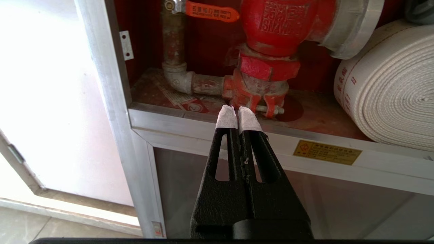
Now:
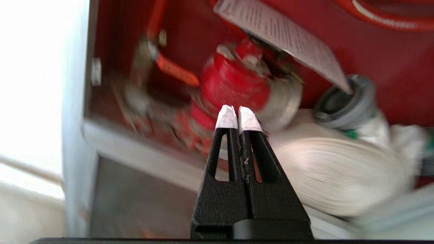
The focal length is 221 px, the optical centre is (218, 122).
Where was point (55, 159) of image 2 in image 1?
[126, 187]
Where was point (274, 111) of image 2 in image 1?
[349, 19]
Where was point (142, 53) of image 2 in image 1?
[168, 7]
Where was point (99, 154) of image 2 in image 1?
[154, 149]
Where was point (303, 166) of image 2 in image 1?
[417, 91]
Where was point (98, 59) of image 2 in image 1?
[124, 28]
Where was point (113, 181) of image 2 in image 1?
[176, 182]
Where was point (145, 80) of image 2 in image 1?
[181, 49]
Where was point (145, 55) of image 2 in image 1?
[172, 8]
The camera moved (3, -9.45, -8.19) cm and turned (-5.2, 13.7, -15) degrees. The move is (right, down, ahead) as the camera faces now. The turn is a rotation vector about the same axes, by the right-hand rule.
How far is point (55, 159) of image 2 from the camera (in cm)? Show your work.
Same point in image 1: (126, 187)
Lens distortion: small
Corrected for the turn = (126, 187) rotated by (5.2, -13.7, 15) degrees = (45, 137)
Disparity in y = 137 − 159 = -22 px
Pixels from centre = 137 − 122 = 15 px
Depth = (focal length × move down − pixels from centre × move ahead) ÷ disparity = (221 × (-9.45) − 15 × (-8.19)) ÷ (-22) = (-2088.45 − (-122.85)) ÷ (-22) = -1965.6 ÷ (-22) = 89.3 cm
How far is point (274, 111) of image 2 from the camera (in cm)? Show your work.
Same point in image 1: (349, 19)
Lens distortion: small
Corrected for the turn = (349, 19) rotated by (5.2, -13.7, 15) degrees = (311, 36)
Disparity in y = 36 − 111 = -75 px
Pixels from centre = 36 − 122 = -86 px
Depth = (focal length × move down − pixels from centre × move ahead) ÷ disparity = (221 × (-9.45) − (-86) × (-8.19)) ÷ (-75) = (-2088.45 − 704.34) ÷ (-75) = -2792.79 ÷ (-75) = 37.2 cm
